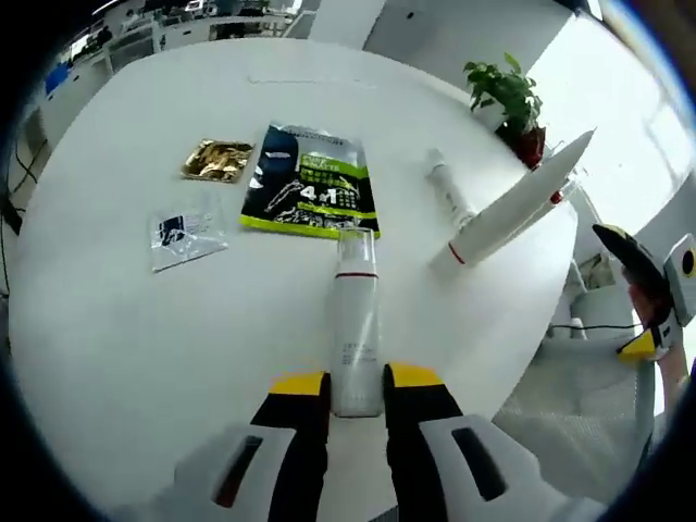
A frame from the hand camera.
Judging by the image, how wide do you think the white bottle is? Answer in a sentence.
I'd put it at 2.5 cm.
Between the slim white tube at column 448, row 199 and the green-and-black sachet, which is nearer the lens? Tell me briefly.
The green-and-black sachet.
